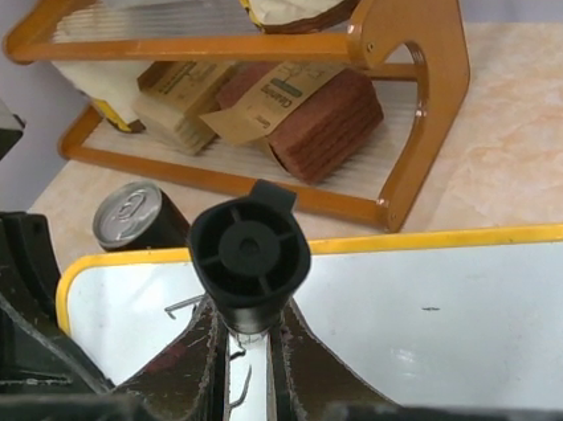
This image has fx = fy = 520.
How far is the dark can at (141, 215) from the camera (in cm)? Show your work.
True size ≈ 6.0 cm
Opposite edges: (95, 218), (181, 213)
Size in pixels = √((181 - 95)² + (218 - 213)²) = 86 px
Distance from the camera = focal length × true size / size in pixels = 520 × 6.0 / 86 = 36.3 cm
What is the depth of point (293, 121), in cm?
45.1
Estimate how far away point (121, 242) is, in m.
0.337
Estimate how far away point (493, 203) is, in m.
0.414
